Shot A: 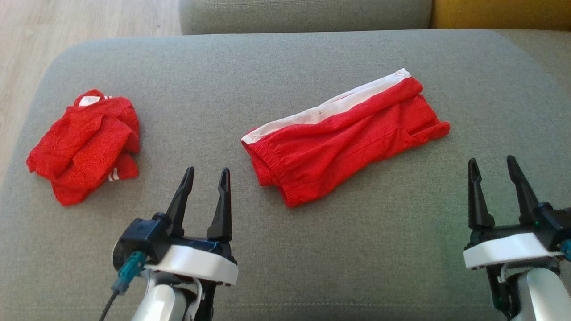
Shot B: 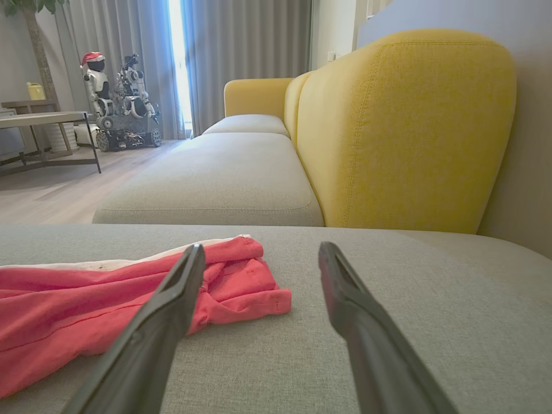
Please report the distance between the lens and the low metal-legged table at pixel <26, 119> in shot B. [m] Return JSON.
{"answer_m": 1.71}
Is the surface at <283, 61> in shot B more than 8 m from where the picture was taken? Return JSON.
{"answer": false}
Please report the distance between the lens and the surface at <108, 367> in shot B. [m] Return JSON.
{"answer_m": 0.06}
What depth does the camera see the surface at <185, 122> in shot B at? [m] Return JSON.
{"answer_m": 3.66}
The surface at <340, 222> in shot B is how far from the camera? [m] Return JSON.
{"answer_m": 0.63}
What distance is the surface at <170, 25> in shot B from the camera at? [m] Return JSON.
{"answer_m": 3.28}
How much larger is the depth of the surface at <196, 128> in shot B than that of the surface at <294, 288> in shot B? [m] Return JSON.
{"answer_m": 3.37}
